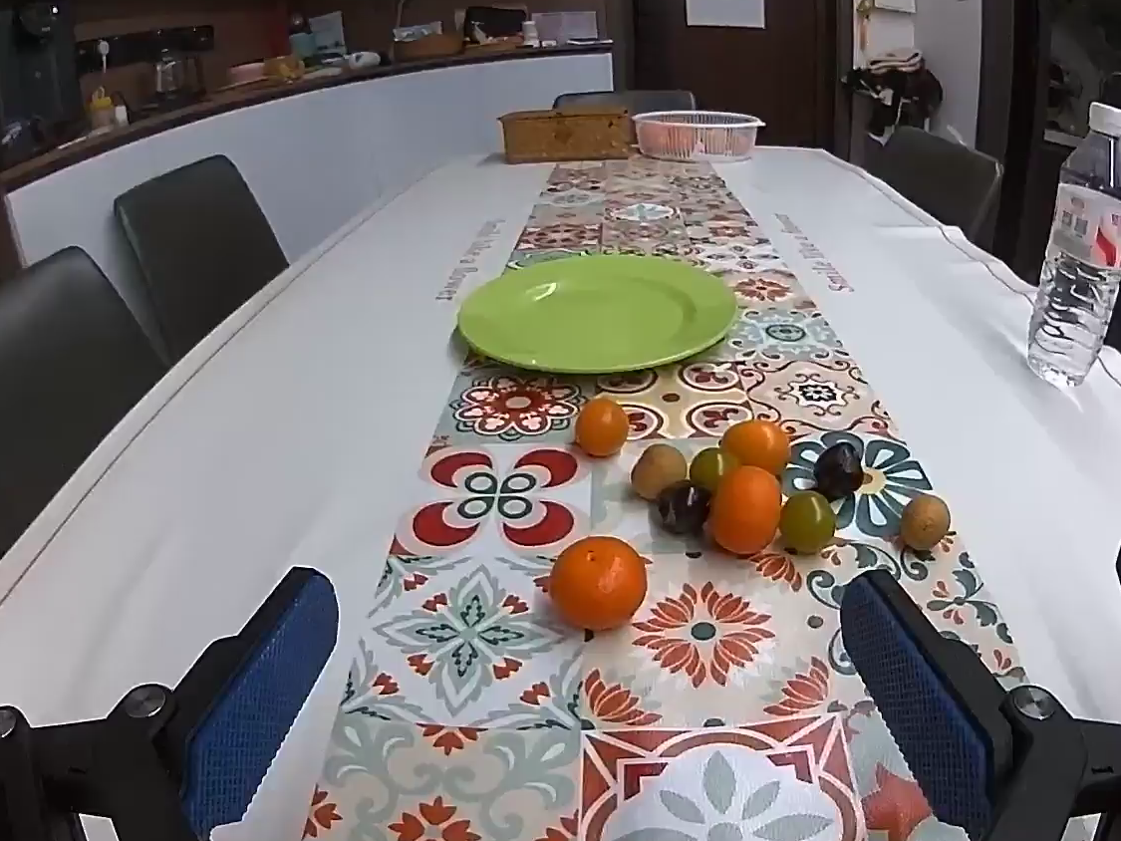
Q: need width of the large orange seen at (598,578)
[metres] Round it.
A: 0.04 metres
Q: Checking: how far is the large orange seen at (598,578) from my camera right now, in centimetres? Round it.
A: 23 centimetres
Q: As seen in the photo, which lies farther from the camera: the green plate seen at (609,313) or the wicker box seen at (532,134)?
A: the wicker box
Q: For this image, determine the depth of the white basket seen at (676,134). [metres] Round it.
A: 1.09 metres
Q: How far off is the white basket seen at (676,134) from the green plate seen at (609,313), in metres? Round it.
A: 0.75 metres
